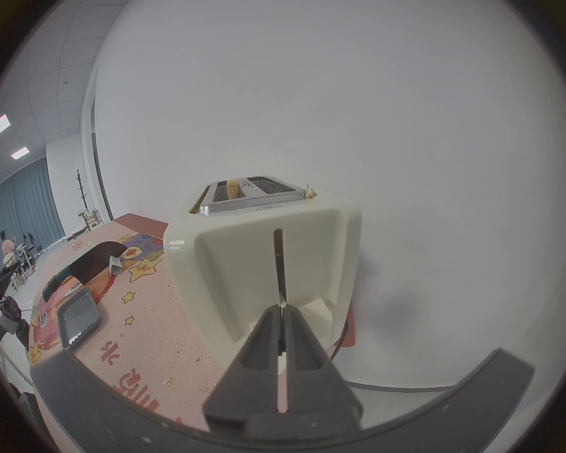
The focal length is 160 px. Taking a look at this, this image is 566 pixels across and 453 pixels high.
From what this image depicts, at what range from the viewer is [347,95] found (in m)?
0.169

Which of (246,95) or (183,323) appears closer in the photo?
(183,323)

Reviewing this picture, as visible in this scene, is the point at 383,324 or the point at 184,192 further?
the point at 184,192

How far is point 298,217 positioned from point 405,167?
0.207 m

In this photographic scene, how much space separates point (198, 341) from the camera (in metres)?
0.150

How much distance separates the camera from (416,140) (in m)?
0.154

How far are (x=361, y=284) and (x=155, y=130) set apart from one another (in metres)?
0.697

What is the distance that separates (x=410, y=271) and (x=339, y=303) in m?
0.224

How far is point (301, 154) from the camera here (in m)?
0.234

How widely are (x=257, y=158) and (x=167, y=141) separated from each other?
0.318 meters

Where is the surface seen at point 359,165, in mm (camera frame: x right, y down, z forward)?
(111, -88, 205)

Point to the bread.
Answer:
[234, 188]

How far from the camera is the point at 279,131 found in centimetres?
23.1

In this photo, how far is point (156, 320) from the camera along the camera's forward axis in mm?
167

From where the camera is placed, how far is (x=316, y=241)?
84 millimetres

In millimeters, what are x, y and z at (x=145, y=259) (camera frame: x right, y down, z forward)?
(-338, 81, 302)

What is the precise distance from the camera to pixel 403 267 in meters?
0.229

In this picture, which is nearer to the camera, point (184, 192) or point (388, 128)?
point (388, 128)
